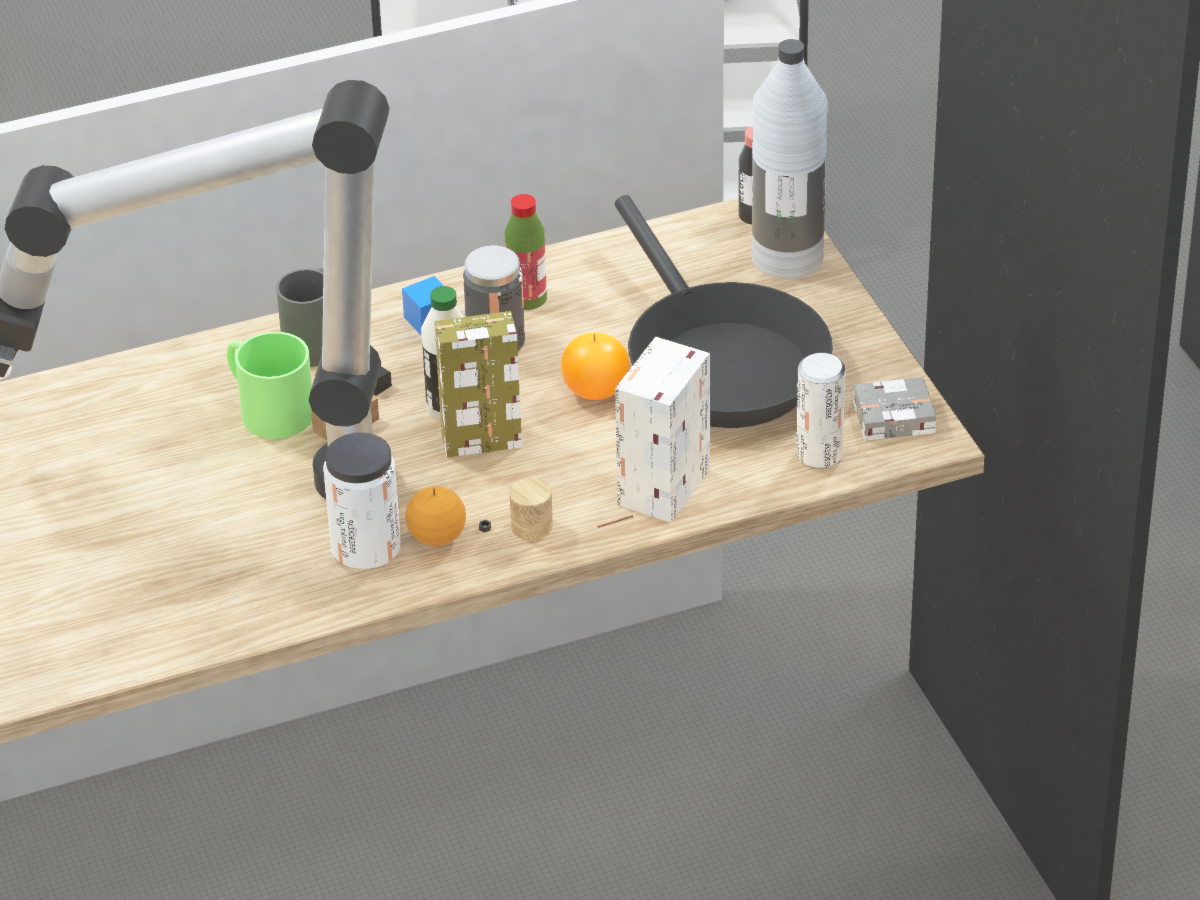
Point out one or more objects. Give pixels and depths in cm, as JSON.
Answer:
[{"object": "bottle", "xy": [789, 168], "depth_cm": 430.0}, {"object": "pan", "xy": [734, 334], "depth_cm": 432.4}]

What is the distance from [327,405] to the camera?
4.02m

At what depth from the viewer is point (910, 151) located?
6.18m

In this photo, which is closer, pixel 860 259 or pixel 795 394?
pixel 795 394

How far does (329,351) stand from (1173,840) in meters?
1.60

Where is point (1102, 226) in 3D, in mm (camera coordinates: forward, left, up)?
(4185, -580, 258)

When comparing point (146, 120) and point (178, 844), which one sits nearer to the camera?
point (146, 120)

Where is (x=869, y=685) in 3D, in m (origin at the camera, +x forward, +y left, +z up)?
(5.208, -0.387, -0.339)

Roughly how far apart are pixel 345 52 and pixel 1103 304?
99.4 cm

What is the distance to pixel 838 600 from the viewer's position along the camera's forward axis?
210.37 inches

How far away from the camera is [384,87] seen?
454.5 cm

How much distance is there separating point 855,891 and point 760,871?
133 millimetres

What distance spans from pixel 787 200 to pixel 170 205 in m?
0.79

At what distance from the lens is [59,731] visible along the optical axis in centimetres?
502.7

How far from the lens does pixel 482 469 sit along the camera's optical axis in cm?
415.4

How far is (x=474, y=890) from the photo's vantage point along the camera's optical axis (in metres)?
4.92

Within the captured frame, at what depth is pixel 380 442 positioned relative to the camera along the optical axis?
3.98 metres

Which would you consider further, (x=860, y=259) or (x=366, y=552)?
(x=860, y=259)
